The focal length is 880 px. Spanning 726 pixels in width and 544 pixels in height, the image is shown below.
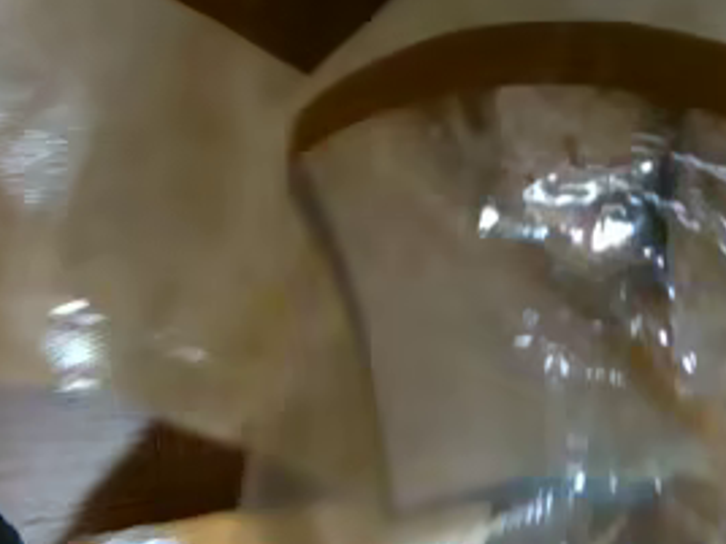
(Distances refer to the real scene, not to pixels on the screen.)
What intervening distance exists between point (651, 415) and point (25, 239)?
0.215 feet

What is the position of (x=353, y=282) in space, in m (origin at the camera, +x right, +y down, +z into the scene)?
(0.000, 0.001, 0.083)

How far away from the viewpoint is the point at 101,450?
0.491 feet

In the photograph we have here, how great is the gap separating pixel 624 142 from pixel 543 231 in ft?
0.041

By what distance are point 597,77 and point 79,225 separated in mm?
57

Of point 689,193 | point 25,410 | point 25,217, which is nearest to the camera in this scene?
point 689,193

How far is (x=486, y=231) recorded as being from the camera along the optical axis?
79 millimetres

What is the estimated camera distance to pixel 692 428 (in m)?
0.086

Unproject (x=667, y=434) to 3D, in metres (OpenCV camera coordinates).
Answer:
(0.031, 0.017, 0.086)

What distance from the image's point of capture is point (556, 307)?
0.081m

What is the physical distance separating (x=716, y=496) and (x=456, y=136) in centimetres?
4.8

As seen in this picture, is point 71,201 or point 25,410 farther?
point 25,410

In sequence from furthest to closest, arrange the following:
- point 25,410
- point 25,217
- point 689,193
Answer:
point 25,410
point 25,217
point 689,193

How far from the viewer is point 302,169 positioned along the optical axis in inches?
3.17

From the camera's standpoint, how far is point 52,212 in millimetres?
97

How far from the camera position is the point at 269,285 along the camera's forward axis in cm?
10.3

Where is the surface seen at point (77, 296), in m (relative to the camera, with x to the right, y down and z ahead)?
(-0.029, 0.002, 0.101)

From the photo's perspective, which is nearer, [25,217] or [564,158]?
[564,158]

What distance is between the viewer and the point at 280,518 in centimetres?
10.1

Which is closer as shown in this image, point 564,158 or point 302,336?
point 564,158

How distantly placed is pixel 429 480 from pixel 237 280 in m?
0.033

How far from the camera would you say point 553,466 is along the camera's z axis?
8.5 centimetres
